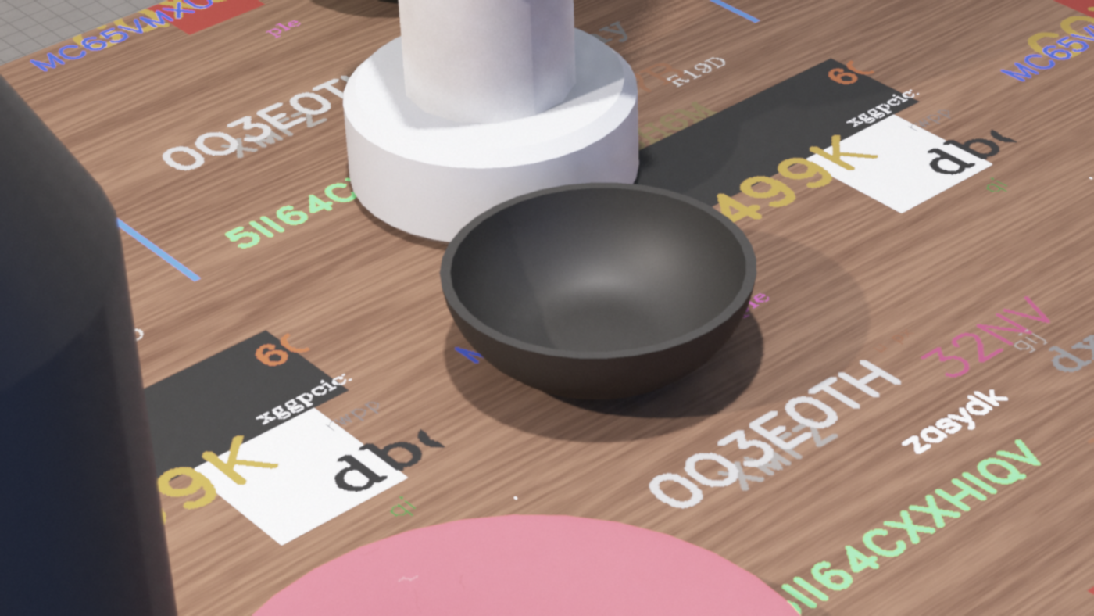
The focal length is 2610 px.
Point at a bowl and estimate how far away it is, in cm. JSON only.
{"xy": [598, 287], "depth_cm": 76.6}
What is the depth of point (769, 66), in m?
0.88
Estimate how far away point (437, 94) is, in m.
0.79
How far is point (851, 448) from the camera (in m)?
0.71
